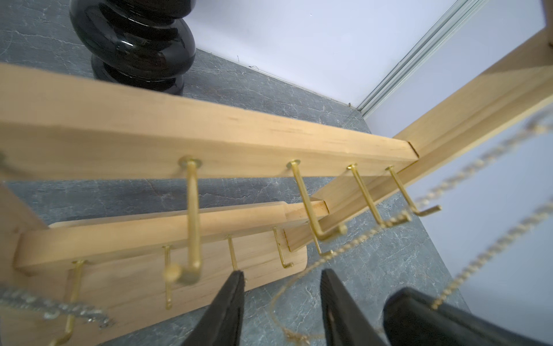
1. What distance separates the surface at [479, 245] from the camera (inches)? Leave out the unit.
16
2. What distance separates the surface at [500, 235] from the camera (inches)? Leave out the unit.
16
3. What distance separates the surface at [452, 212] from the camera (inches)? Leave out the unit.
18
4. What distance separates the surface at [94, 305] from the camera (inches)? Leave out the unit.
6
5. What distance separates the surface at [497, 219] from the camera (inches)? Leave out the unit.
16
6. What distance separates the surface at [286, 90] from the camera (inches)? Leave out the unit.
19
